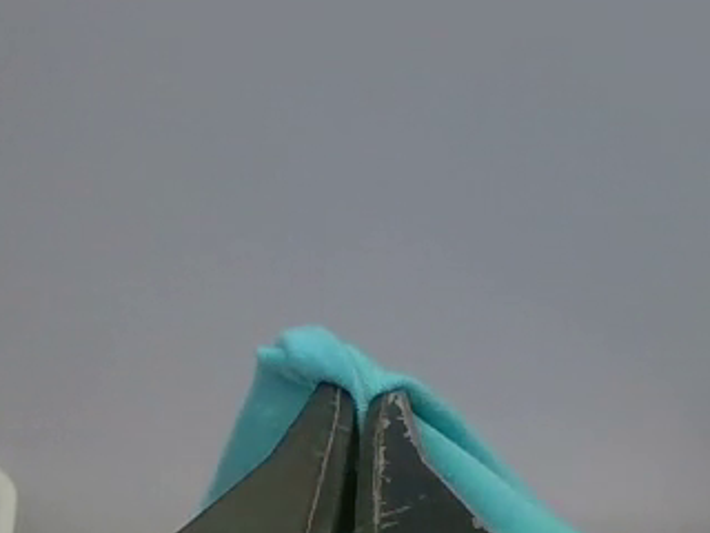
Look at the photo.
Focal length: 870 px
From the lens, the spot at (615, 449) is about 79.4cm away.
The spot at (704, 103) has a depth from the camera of 58.2cm.
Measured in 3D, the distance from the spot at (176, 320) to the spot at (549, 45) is 31.7cm.
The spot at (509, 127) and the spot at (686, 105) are 12.7cm apart.
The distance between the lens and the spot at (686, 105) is 58.1cm.
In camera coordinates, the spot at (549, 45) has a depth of 53.8cm.
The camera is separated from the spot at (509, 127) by 57.1cm.
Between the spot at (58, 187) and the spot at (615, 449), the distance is 53.9cm.
